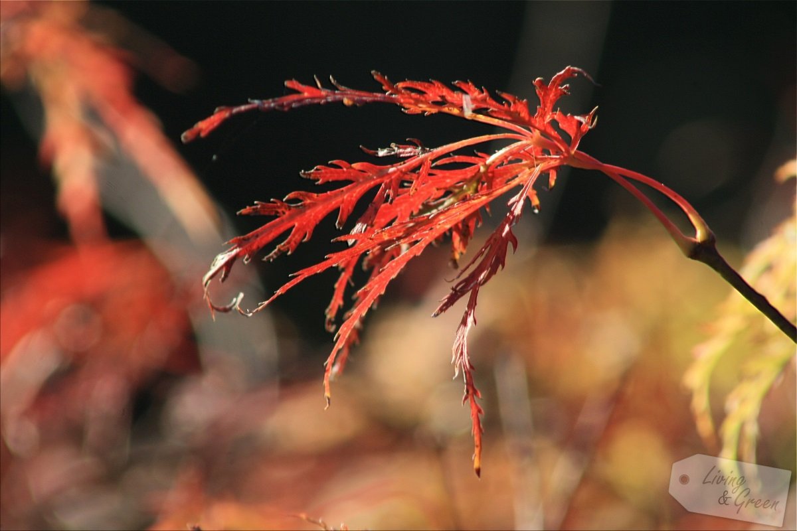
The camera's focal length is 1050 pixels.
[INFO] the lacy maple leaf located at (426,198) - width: 3 inches.
